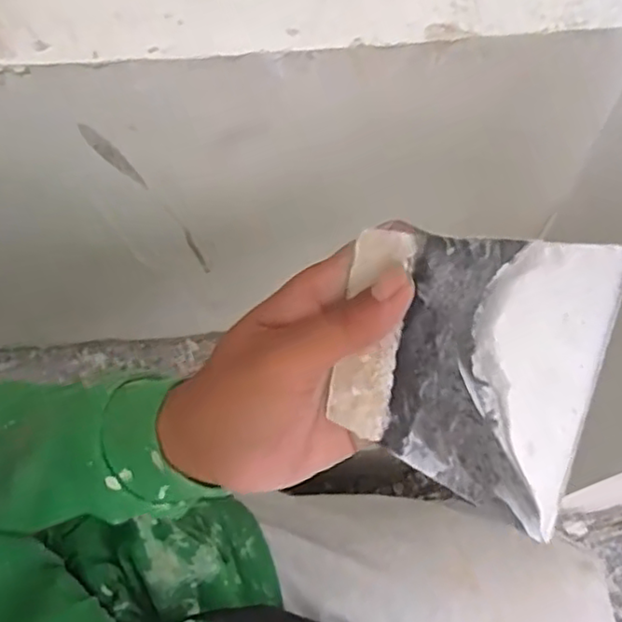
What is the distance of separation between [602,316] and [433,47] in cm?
17.4

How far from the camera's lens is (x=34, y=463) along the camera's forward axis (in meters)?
0.33

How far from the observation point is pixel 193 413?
26.4 cm

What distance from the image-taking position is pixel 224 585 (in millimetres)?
478

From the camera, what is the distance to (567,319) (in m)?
0.21

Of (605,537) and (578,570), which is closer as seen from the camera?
(578,570)

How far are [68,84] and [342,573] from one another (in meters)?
0.38

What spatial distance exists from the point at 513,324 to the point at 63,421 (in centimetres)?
22.9

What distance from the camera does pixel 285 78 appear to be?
0.33 m

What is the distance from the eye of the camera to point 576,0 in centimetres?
31.5

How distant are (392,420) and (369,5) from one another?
0.20 meters

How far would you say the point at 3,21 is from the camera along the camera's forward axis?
33.1 cm

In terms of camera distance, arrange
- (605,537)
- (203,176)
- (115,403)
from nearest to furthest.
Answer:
1. (115,403)
2. (203,176)
3. (605,537)

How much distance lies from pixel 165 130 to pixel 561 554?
0.45 metres

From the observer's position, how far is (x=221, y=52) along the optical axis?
0.32m

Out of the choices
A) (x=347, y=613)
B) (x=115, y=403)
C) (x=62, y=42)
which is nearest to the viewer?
(x=115, y=403)

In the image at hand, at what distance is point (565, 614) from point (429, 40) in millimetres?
442

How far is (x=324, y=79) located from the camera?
33.5 cm

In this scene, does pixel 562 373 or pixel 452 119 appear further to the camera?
pixel 452 119

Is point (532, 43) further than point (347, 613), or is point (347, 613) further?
point (347, 613)

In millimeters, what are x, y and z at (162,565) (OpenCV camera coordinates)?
(-106, 184, 484)

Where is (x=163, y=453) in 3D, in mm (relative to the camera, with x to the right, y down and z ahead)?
(-61, 60, 280)

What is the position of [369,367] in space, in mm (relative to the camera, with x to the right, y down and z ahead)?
(24, 23, 259)
